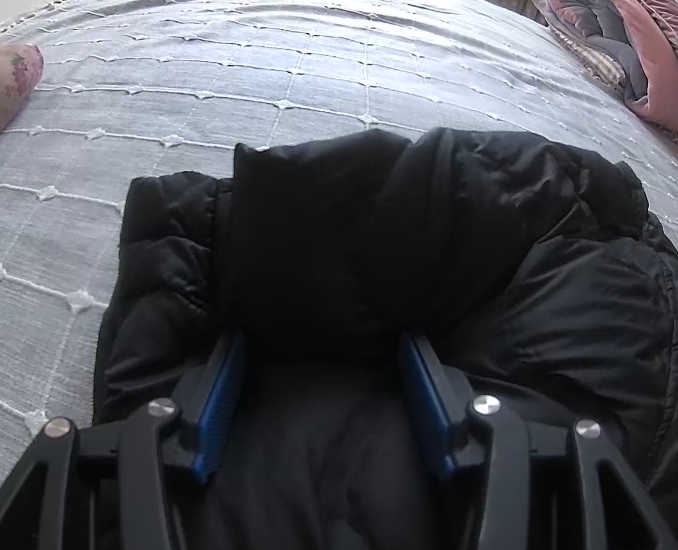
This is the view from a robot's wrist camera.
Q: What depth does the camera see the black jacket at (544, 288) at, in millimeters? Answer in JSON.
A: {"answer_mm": 113}
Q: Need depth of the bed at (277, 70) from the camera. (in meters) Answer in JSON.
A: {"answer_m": 0.323}
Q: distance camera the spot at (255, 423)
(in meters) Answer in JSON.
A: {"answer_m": 0.101}
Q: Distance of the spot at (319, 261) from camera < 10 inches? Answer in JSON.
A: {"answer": true}
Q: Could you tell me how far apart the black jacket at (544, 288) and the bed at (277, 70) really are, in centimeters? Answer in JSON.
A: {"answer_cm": 32.5}
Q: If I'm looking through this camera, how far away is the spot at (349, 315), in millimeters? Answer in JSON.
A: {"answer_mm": 116}
